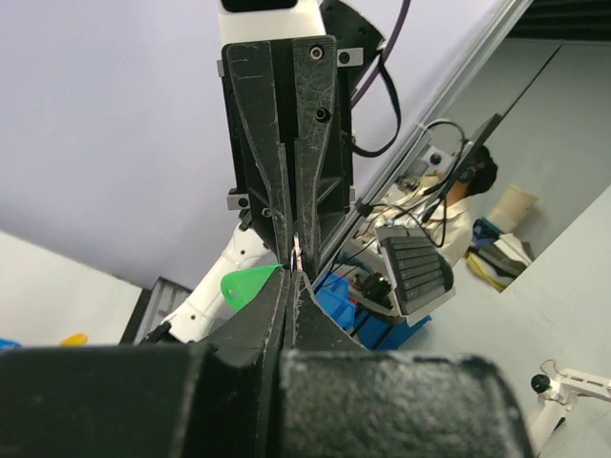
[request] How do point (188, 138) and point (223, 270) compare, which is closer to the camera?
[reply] Point (223, 270)
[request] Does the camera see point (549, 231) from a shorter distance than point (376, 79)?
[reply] No
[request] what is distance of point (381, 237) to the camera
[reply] About 693 mm
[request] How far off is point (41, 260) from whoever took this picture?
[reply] About 706 mm
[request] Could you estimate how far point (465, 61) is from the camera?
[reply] About 685 mm
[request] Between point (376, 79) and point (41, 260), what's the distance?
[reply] About 720 mm
